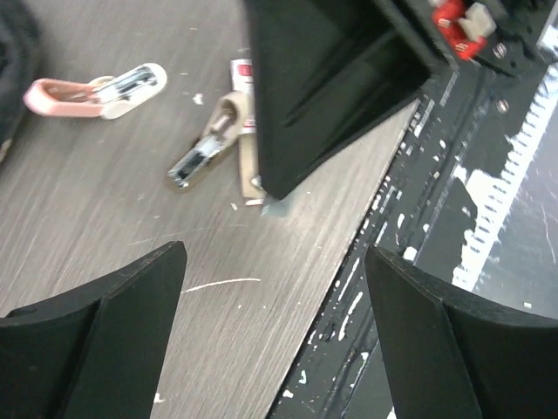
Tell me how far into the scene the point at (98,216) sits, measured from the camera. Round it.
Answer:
About 0.31m.
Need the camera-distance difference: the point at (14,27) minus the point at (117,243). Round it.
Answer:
About -0.07m.
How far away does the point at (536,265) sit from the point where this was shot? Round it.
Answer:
About 0.34m.
